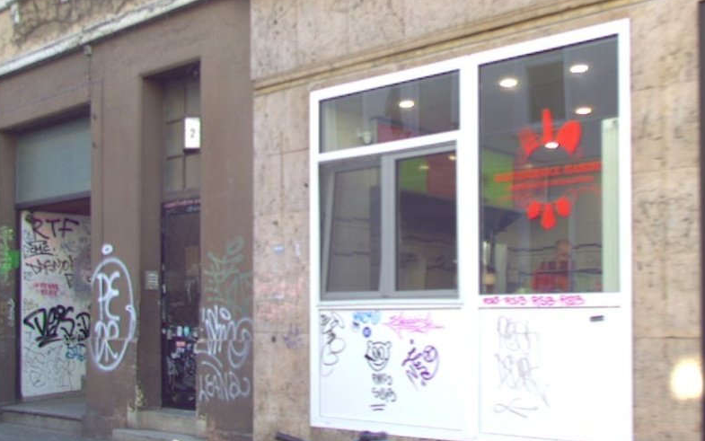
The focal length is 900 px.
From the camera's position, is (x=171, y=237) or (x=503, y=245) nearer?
(x=171, y=237)

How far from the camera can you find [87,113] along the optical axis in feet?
34.9

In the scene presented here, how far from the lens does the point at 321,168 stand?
25.0 ft

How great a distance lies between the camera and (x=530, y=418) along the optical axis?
20.1 ft

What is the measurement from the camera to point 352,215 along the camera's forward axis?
25.0ft

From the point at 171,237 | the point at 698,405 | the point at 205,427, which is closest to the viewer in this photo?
the point at 698,405

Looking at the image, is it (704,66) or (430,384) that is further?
(430,384)

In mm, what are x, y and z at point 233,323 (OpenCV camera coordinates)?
(-1123, 946, 8352)

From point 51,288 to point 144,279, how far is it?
3240 mm

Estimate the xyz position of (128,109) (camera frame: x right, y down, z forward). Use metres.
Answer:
(-2.39, -1.15, 9.65)

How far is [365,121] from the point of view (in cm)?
820

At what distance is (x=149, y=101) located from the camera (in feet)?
31.8

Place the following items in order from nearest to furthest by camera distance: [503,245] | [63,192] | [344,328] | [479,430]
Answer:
1. [479,430]
2. [344,328]
3. [503,245]
4. [63,192]

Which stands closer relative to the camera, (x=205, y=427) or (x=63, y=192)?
(x=205, y=427)

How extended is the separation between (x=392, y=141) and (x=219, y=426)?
3.20 meters

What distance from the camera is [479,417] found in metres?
6.38

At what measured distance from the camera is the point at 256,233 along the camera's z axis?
8080 mm

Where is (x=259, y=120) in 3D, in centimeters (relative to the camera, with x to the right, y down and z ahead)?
(-84, -86, 812)

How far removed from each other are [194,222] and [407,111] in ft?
9.53

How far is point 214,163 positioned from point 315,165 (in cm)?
146

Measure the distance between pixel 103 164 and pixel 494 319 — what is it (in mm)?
5323

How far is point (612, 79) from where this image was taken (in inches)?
282

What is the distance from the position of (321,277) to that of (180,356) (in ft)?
8.28
